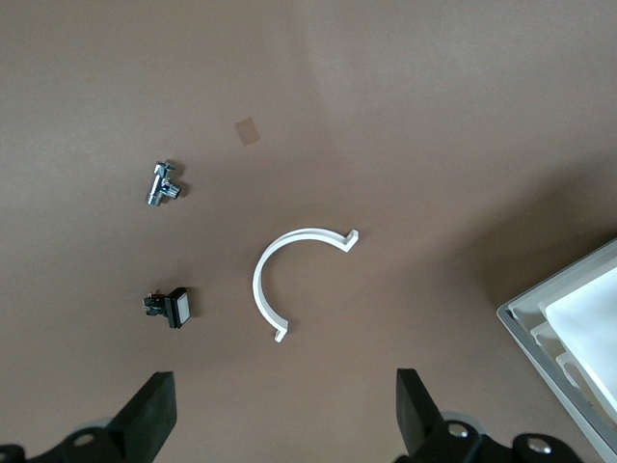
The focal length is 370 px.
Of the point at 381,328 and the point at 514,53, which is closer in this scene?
the point at 514,53

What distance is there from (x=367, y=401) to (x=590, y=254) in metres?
0.387

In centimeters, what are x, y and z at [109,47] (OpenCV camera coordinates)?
(-24.0, -22.3, 43.9)

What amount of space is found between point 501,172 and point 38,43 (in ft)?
1.926

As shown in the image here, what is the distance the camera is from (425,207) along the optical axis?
19.42 inches

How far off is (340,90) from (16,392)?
0.691 metres

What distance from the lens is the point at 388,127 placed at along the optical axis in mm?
461

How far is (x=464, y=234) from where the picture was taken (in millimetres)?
504

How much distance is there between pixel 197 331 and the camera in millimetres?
562

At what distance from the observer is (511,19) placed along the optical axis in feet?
1.379

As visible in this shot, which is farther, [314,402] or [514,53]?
[314,402]

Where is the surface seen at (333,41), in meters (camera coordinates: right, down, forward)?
(0.025, -0.225, 0.432)

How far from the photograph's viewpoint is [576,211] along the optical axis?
1.606 ft

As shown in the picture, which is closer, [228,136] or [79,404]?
[228,136]

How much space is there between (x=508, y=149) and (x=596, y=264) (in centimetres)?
19.4

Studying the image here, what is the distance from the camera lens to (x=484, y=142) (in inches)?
18.28

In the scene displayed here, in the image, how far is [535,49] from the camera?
0.429m

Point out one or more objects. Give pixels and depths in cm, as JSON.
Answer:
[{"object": "white curved strip", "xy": [258, 278], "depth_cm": 52.0}, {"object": "small metal fitting", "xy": [162, 182], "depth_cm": 47.8}, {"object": "small black switch", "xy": [172, 307], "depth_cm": 51.4}]
